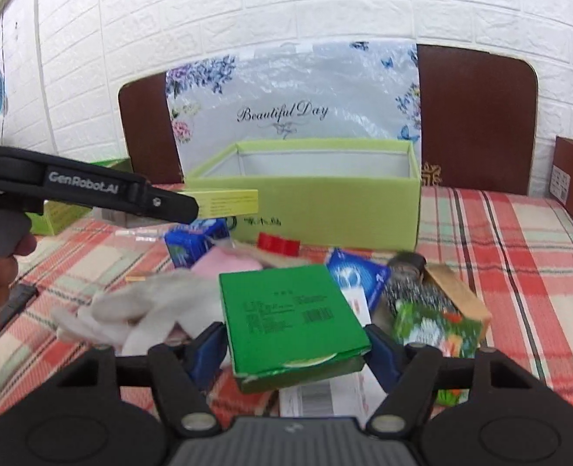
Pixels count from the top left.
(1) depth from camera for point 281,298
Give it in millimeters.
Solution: 131 millimeters
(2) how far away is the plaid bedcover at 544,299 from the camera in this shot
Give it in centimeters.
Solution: 24.3 centimeters
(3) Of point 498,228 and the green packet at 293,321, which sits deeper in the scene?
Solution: Point 498,228
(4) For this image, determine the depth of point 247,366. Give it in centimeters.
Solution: 10.6 centimeters
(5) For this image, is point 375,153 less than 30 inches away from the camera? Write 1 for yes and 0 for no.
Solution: 1
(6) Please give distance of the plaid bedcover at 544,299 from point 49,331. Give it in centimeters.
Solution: 52.8 centimeters
